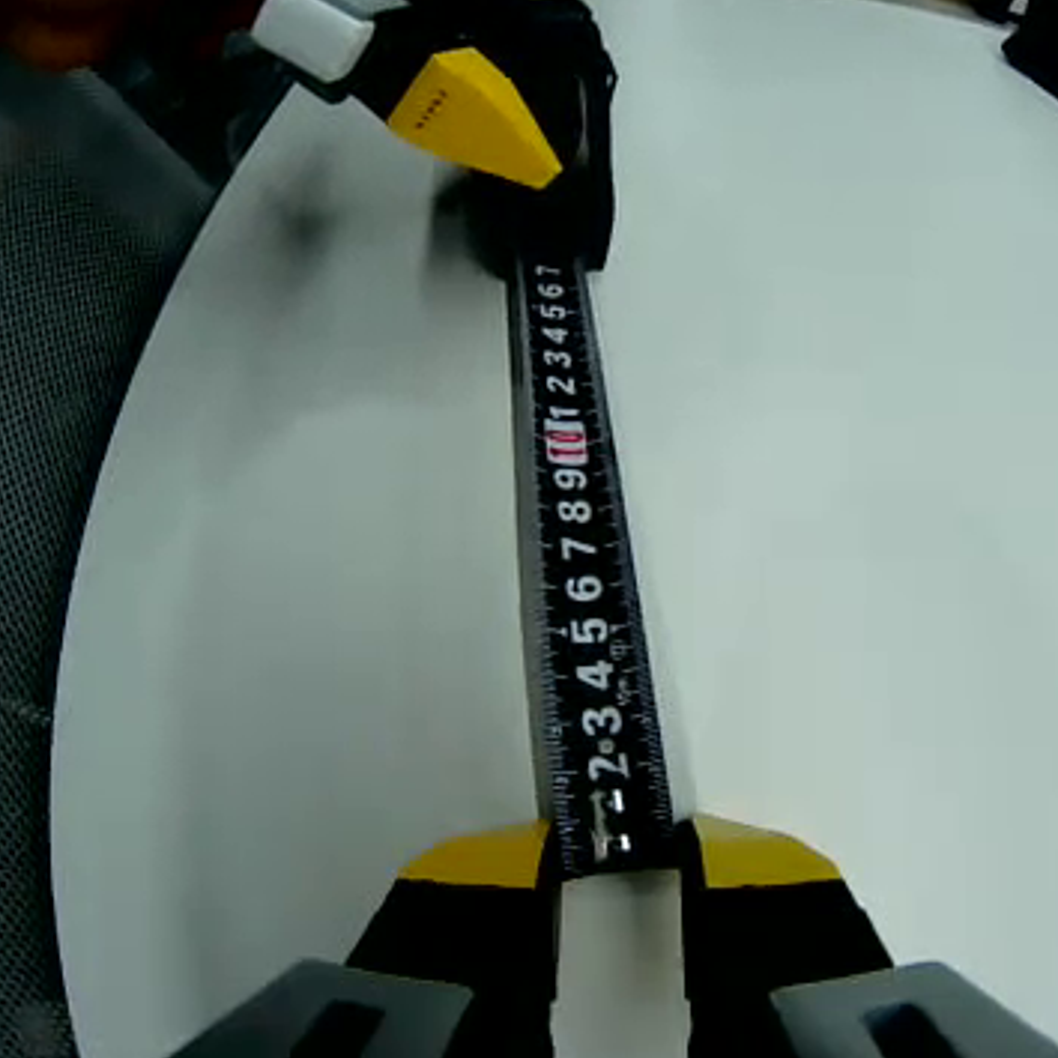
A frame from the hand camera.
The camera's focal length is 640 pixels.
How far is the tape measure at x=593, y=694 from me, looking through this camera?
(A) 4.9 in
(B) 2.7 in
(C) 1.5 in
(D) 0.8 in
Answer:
(A) 4.9 in
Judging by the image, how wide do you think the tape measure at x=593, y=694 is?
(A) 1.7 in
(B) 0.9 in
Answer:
(B) 0.9 in
